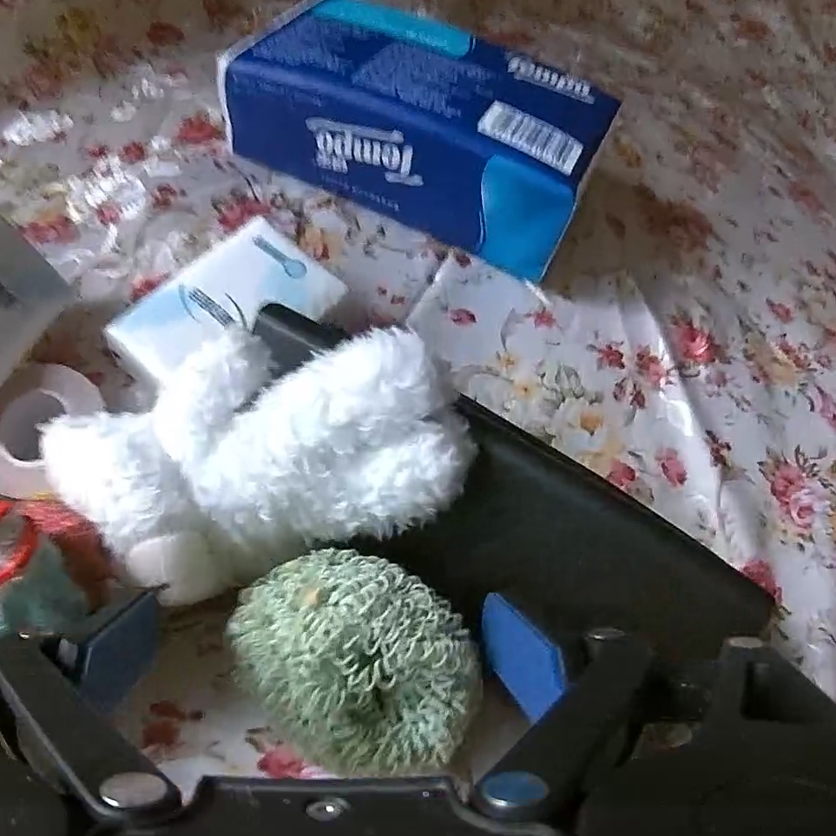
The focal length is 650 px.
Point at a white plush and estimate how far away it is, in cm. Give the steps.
Position in the image: (202, 490)
Edge pixels: (78, 512), (448, 383)
Apparent span = sqrt((448 - 78)^2 + (512 - 383)^2) = 392 px
Real span ≈ 9.7 cm
Depth = focal length * real span / apparent span = 650 * 9.7 / 392 = 16.1 cm
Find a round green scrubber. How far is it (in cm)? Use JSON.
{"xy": [357, 660], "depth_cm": 13.3}
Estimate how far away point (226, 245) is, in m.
0.226
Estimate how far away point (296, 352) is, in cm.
18.1
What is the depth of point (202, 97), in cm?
31.0
